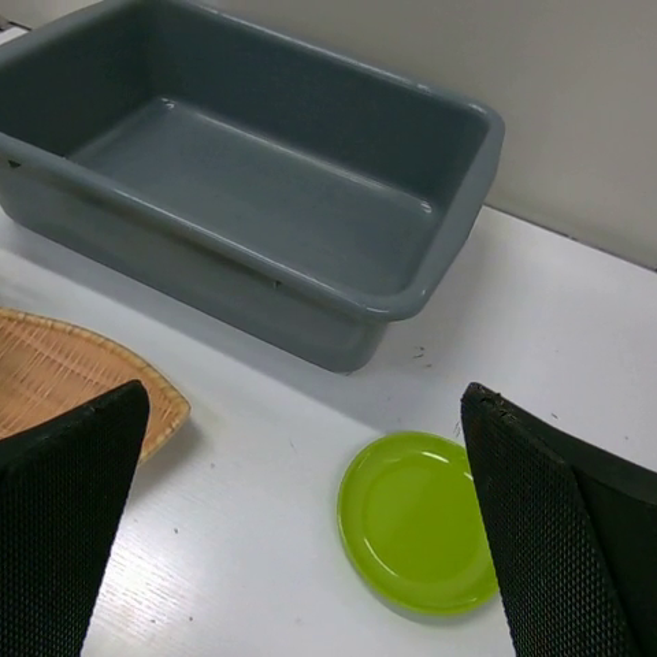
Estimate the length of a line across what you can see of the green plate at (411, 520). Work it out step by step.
Real size ≈ 14.3 cm
Opposite edges: (389, 436), (432, 613)
Apparent size = √((432 - 389)² + (613 - 436)²) = 182 px
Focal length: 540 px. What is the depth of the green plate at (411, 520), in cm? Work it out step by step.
Distance = focal length · real size / apparent size = 540 · 14.3 / 182 = 42.4 cm
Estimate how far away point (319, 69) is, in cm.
65.4
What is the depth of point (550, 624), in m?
0.090
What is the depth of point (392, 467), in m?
0.472
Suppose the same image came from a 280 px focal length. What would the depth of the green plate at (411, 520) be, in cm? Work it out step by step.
Distance = focal length · real size / apparent size = 280 · 14.3 / 182 = 22.0 cm
